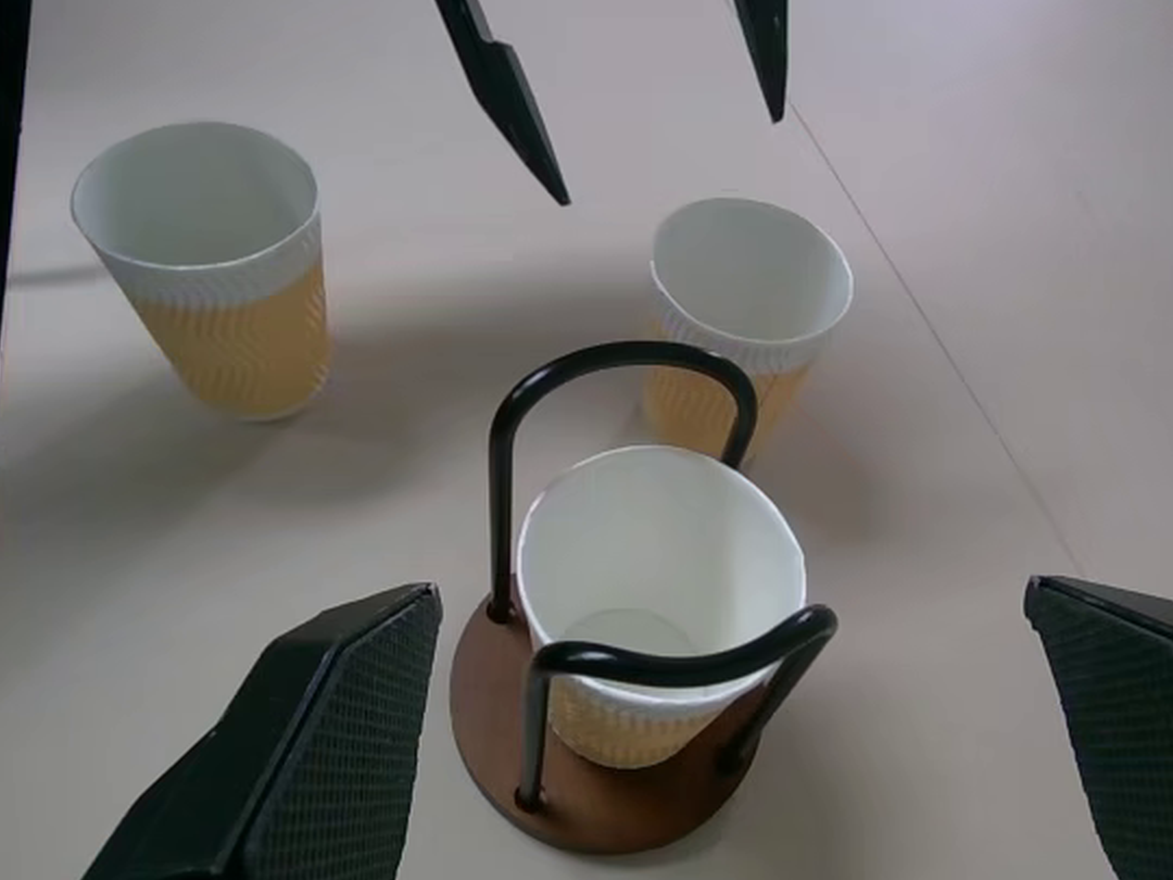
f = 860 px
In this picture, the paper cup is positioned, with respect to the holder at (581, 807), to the left.
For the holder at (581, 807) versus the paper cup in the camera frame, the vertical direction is down.
